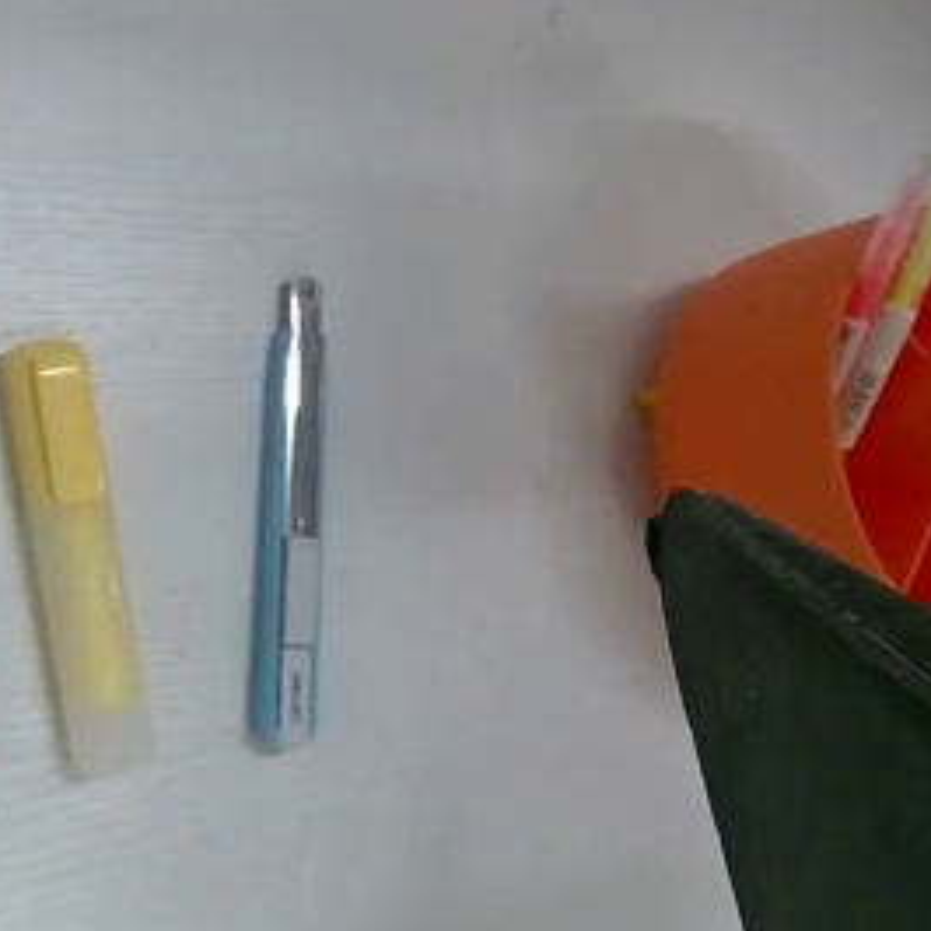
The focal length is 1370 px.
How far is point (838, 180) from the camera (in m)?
0.58
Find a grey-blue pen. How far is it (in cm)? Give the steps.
Location: (285, 621)
Opposite edges: (283, 747), (301, 279)
Size in the image = √((301 − 283)² + (747 − 279)²) = 468 px
Actual size ≈ 14.1 cm
Depth = focal length × actual size ÷ size in the image = 1370 × 14.1 ÷ 468 = 41.3 cm
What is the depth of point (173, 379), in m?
0.40
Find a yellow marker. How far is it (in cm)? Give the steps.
Location: (47, 386)
Opposite edges: (36, 341), (118, 767)
Size in the image = √((118 − 36)² + (767 − 341)²) = 434 px
Actual size ≈ 11.8 cm
Depth = focal length × actual size ÷ size in the image = 1370 × 11.8 ÷ 434 = 37.2 cm
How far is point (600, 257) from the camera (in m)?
0.50
